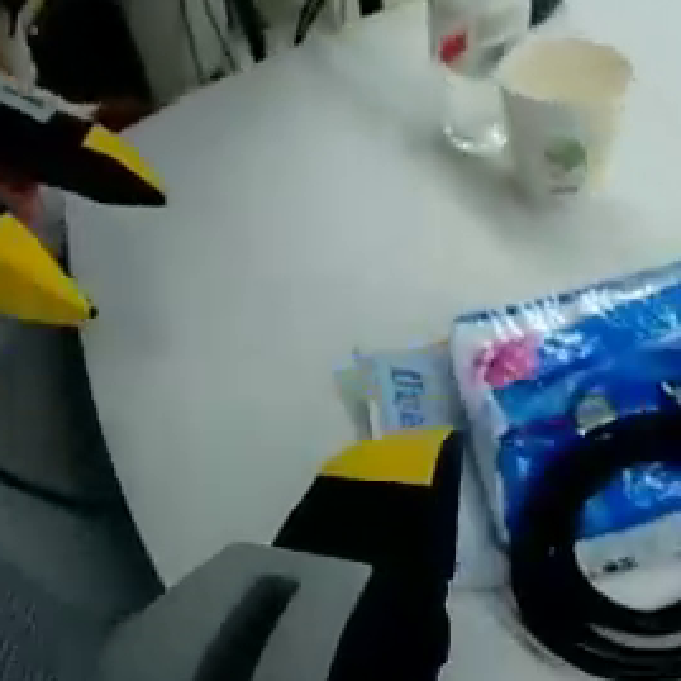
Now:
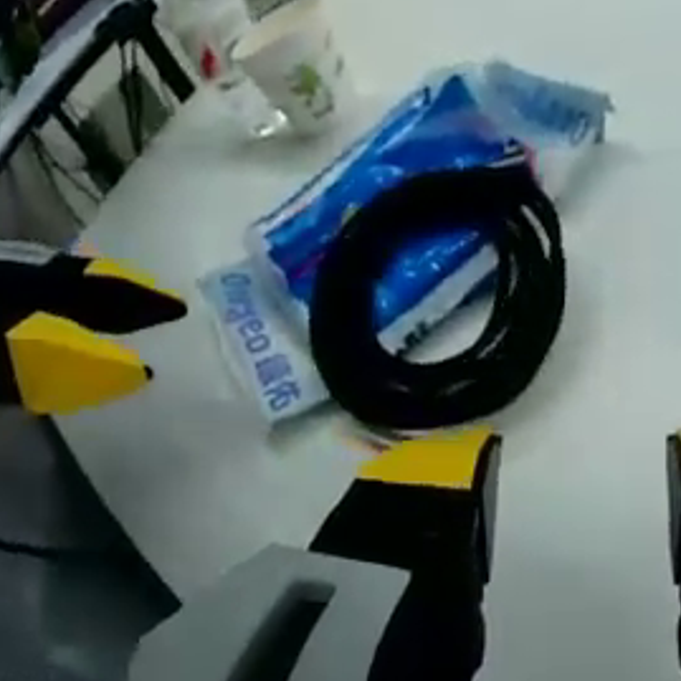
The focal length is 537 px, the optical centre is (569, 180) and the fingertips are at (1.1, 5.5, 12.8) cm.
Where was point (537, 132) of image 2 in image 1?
out of view
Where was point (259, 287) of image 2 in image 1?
[435, 395]
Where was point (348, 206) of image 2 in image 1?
[590, 387]
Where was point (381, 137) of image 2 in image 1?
[643, 304]
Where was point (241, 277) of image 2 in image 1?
[415, 376]
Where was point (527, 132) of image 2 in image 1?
out of view
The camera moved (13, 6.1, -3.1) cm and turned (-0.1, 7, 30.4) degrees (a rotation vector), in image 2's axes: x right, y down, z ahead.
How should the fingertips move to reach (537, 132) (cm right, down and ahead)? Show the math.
Match in image 1: out of view, so can't triangulate
Depth by eye ≈ 24.5 cm
Right of the camera = (x − centre x) × depth ÷ focal length = (537 − 569) × 24.5 ÷ 537 = -1.5 cm
Down from the camera = (y − centre y) × depth ÷ focal length = (132 − 180) × 24.5 ÷ 537 = -2.2 cm
Offset = (right, down, depth) − fingertips = (-1.5, -2.2, 24.5) − (1.1, 5.5, 12.8) = (-2.6, -7.7, 11.7) cm
Would the fingertips close on that exact spot? no
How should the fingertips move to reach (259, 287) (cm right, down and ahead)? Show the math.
Match in image 1: (435, 395)
Lens distortion: too large to triangulate
Depth by eye ≈ 23.5 cm
Right of the camera ≈ -15.6 cm
Down from the camera ≈ 5.4 cm
Offset = (right, down, depth) − fingertips = (-15.6, 5.4, 23.5) − (1.1, 5.5, 12.8) = (-16.7, -0.1, 10.7) cm
Would the fingertips close on that exact spot? no
